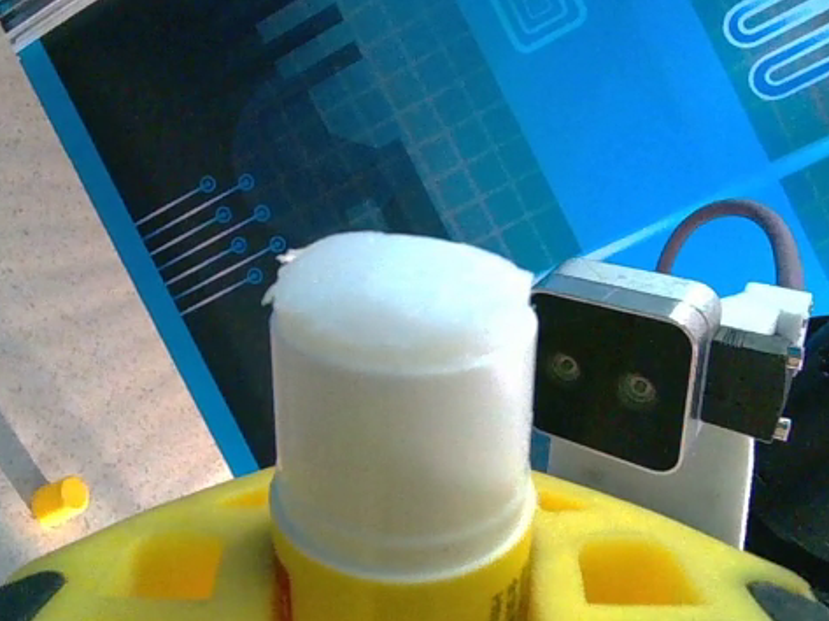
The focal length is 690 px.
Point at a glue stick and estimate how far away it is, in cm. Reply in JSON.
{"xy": [400, 334], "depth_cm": 5.0}
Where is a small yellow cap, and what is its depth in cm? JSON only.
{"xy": [62, 500], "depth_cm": 44.4}
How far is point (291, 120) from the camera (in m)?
0.713
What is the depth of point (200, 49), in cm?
72.3
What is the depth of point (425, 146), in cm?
69.2
